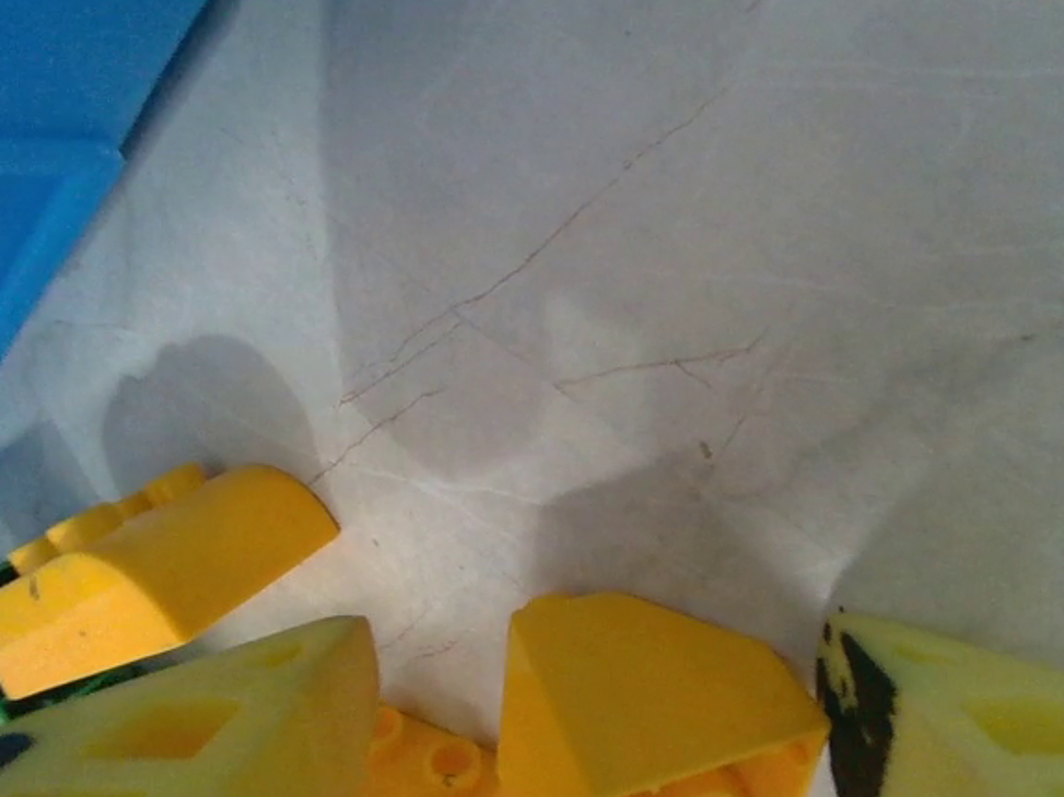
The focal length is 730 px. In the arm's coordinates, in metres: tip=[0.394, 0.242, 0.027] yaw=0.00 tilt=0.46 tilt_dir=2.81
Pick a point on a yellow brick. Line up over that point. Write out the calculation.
Yellow brick: at (640, 701)
Going straight down, the gripper lands at: (596, 653)
Gap right in the picture: about 0.008 m
Gap up in the picture: about -0.001 m
Picture right, in the arm's axes = (cos(yaw), sin(yaw)) = (cos(0.00), sin(0.00)) = (1.000, 0.000)
Picture up, in the arm's axes = (-sin(yaw), cos(yaw)) = (0.000, 1.000)
Move = gap right * picture right + gap up * picture up = 0.008 * (1.000, 0.000) + (-0.001) * (0.000, 1.000) = (0.008, -0.001) m
New position = tip + move = (0.394, 0.242) + (0.008, -0.001) = (0.402, 0.241) m
Length of the move = sqrt(0.008^2 + (-0.001)^2) = 0.008 m
Lined up to begin with (within 0.02 m)? 0.008 < 0.02, so yes
